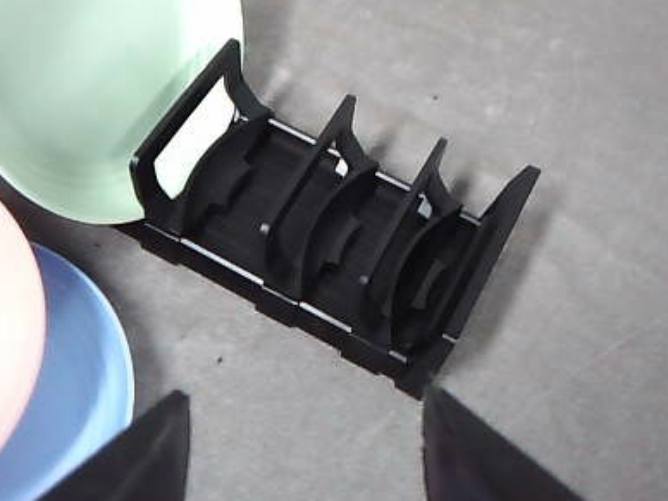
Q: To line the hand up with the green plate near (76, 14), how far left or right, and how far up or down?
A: 12.3 cm to the left, 2.8 cm up
